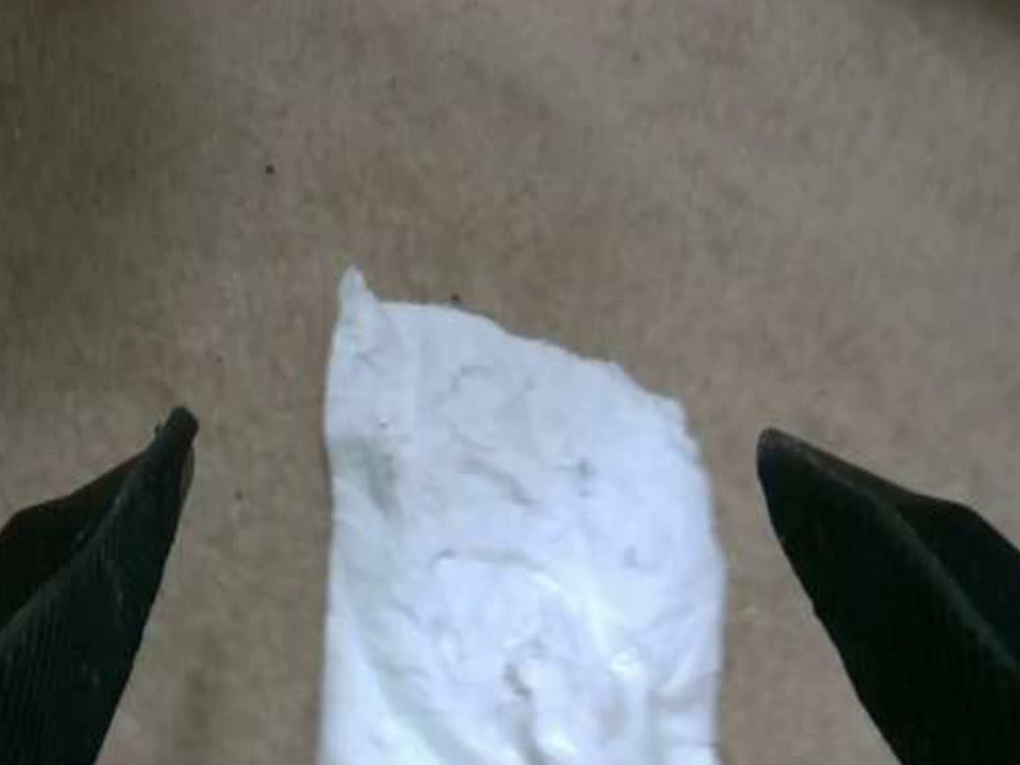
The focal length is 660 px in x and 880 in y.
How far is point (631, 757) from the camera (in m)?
0.16
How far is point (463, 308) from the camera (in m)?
0.23
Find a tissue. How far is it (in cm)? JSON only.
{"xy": [516, 600], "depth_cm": 17.7}
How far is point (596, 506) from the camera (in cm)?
19.5
